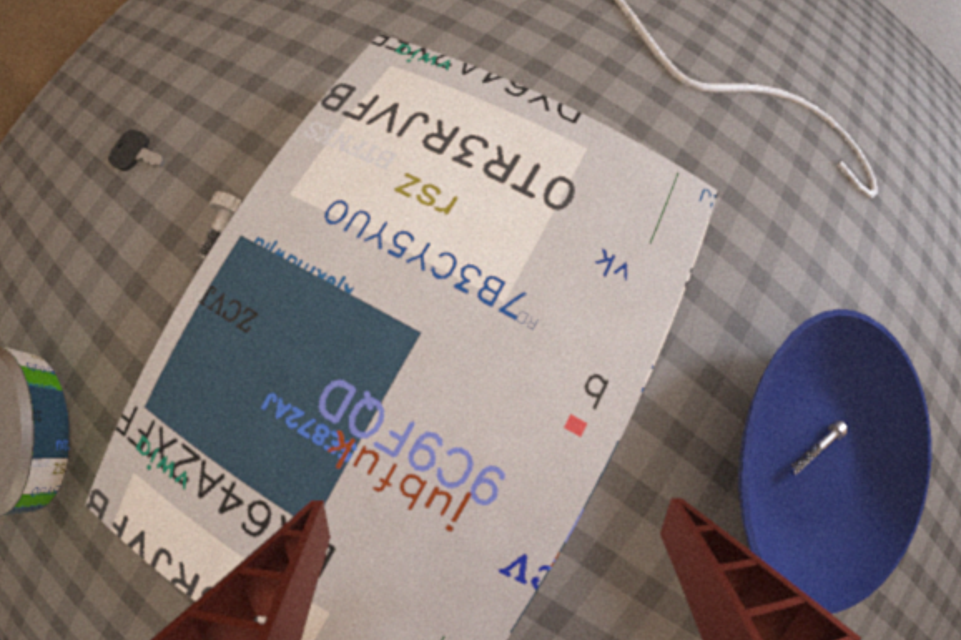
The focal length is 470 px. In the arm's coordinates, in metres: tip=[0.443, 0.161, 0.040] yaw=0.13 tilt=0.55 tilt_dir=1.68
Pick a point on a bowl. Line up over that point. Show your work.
Bowl: pixel (853, 477)
Where the gripper would land: (487, 501)
Offset right in the picture ≈ 0.193 m
Offset up in the picture ≈ -0.008 m, after correcting for the viewing angle (in raw pixels, the point is above the landing spot)
Picture right, in the arm's axes = (cos(yaw), sin(yaw)) = (cos(0.13), sin(0.13)) = (0.992, 0.130)
Picture up, in the arm's axes = (-sin(yaw), cos(yaw)) = (-0.130, 0.992)
Move = offset right × picture right + offset up × picture up = 0.193 × (0.992, 0.130) + (-0.008) × (-0.130, 0.992) = (0.192, 0.017) m
Goal = tip + move = (0.443, 0.161) + (0.192, 0.017) = (0.635, 0.178) m
Length of the move = √(0.192² + 0.017²) = 0.193 m
Lined up before the move (within 0.02 m)? 0.193 ≥ 0.02, so no
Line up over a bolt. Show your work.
Bolt: pixel (225, 213)
Where the gripper would land: (487, 501)
Offset right in the picture ≈ -0.112 m
Offset up in the picture ≈ 0.112 m
Picture right, in the arm's axes = (cos(yaw), sin(yaw)) = (cos(0.13), sin(0.13)) = (0.992, 0.130)
Picture up, in the arm's axes = (-sin(yaw), cos(yaw)) = (-0.130, 0.992)
Move = offset right × picture right + offset up × picture up = -0.112 × (0.992, 0.130) + 0.112 × (-0.130, 0.992) = (-0.126, 0.097) m
Goal = tip + move = (0.443, 0.161) + (-0.126, 0.097) = (0.317, 0.258) m
Length of the move = √((-0.126)² + 0.097²) = 0.159 m
Lined up before the move (within 0.02 m)? 0.159 ≥ 0.02, so no
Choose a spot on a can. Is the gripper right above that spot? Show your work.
Can: pixel (9, 431)
Where the gripper would land: (487, 501)
Offset right in the picture ≈ -0.213 m
Offset up in the picture ≈ 0.009 m
Picture right, in the arm's axes = (cos(yaw), sin(yaw)) = (cos(0.13), sin(0.13)) = (0.992, 0.130)
Picture up, in the arm's axes = (-sin(yaw), cos(yaw)) = (-0.130, 0.992)
Move = offset right × picture right + offset up × picture up = -0.213 × (0.992, 0.130) + 0.009 × (-0.130, 0.992) = (-0.212, -0.019) m
Goal = tip + move = (0.443, 0.161) + (-0.212, -0.019) = (0.231, 0.142) m
Length of the move = √((-0.212)² + (-0.019)²) = 0.213 m
Lined up (within 0.02 m)? 0.213 ≥ 0.02, so no
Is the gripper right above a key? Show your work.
Key: pixel (133, 152)
Where the gripper would land: (487, 501)
Offset right in the picture ≈ -0.188 m
Offset up in the picture ≈ 0.163 m
Picture right, in the arm's axes = (cos(yaw), sin(yaw)) = (cos(0.13), sin(0.13)) = (0.992, 0.130)
Picture up, in the arm's axes = (-sin(yaw), cos(yaw)) = (-0.130, 0.992)
Move = offset right × picture right + offset up × picture up = -0.188 × (0.992, 0.130) + 0.163 × (-0.130, 0.992) = (-0.208, 0.137) m
Goal = tip + move = (0.443, 0.161) + (-0.208, 0.137) = (0.235, 0.298) m
Length of the move = √((-0.208)² + 0.137²) = 0.249 m
Lined up (within 0.02 m)? 0.249 ≥ 0.02, so no
